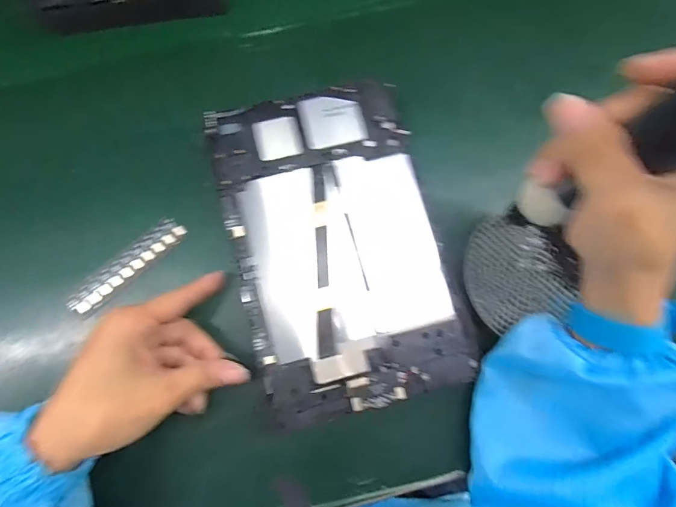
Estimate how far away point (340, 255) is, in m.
0.276
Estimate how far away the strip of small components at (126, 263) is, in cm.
29.7
